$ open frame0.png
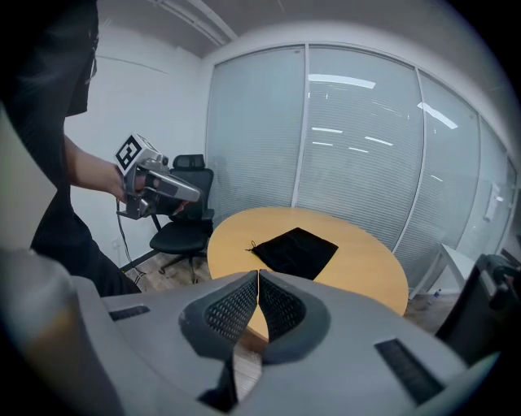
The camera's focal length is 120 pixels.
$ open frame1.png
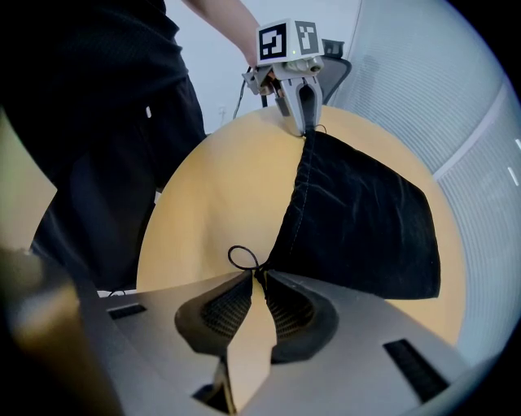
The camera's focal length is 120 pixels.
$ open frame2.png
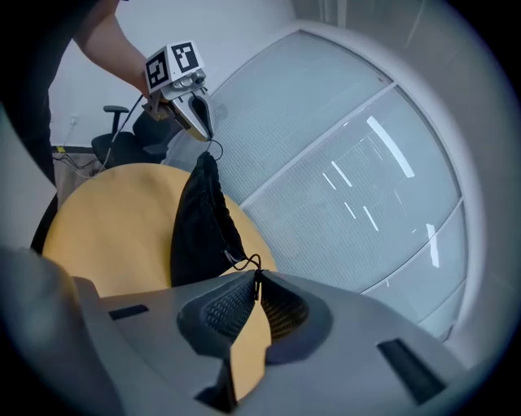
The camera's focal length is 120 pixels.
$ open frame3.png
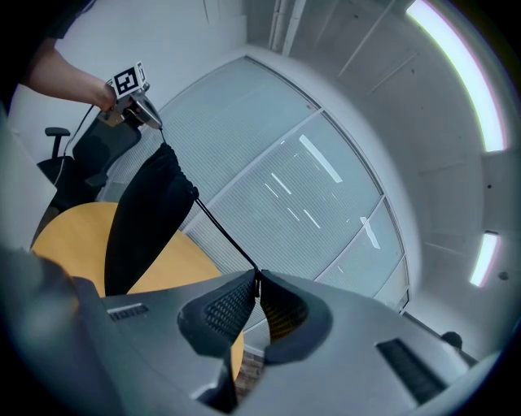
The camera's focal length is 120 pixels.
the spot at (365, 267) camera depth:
1.02 m.
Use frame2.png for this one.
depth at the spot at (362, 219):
0.65 m.
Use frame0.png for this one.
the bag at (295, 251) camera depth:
0.47 m.
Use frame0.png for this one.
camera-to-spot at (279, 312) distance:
0.07 m.
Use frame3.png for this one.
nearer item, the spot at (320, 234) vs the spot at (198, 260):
The spot at (198, 260).
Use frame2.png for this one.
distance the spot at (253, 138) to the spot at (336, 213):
0.78 m.
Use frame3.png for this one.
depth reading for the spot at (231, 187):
0.89 m.
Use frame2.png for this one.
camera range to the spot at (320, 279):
0.78 m.
